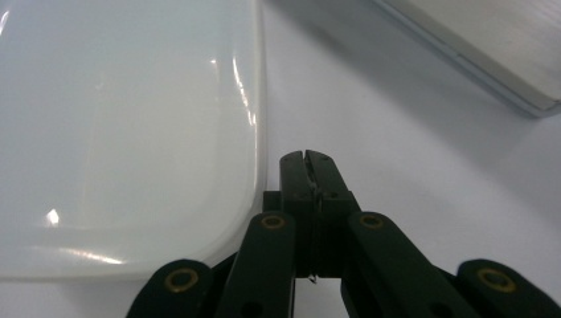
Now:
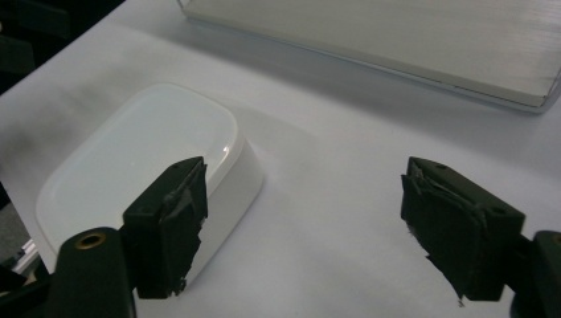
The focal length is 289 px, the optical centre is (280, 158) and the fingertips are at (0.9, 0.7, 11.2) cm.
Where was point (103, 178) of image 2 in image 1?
out of view
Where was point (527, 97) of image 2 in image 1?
[536, 95]
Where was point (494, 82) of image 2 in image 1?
[507, 64]
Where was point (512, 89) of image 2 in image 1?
[525, 80]
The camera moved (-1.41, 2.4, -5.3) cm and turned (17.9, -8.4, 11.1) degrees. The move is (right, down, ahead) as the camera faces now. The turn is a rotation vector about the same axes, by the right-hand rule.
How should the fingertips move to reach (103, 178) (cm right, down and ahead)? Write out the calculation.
Match in image 1: out of view, so can't triangulate
Depth ≈ 18.0 cm
Right of the camera = (x - centre x) · depth / focal length = (103 - 280) · 18.0 / 289 = -11.0 cm
Down from the camera = (y - centre y) · depth / focal length = (178 - 158) · 18.0 / 289 = 1.2 cm
Offset = (right, down, depth) - fingertips = (-11.0, 1.2, 18.0) - (0.9, 0.7, 11.2) = (-11.9, 0.5, 6.8) cm
Between the fingers? no
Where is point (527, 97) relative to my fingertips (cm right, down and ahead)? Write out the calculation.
Match in image 1: (536, 95)
Lens distortion: small
Corrected for the turn = (536, 95) rotated by (-17.9, 8.4, -11.1) degrees = (596, 126)
Disparity in x = 596 - 527 = 69 px
Pixels from centre = 596 - 280 = 316 px
Depth = (focal length · move right - pixels from centre · move ahead) / disparity = (289 · (-1.41) - 316 · (-5.3)) / 69 = (-407.49 - (-1674.8)) / 69 = 1267.31 / 69 = 18.4 cm
Right of the camera ≈ 16.0 cm
Down from the camera ≈ -3.9 cm
Offset = (right, down, depth) - fingertips = (16.0, -3.9, 18.4) - (0.9, 0.7, 11.2) = (15.1, -4.6, 7.2) cm
Between the fingers? no
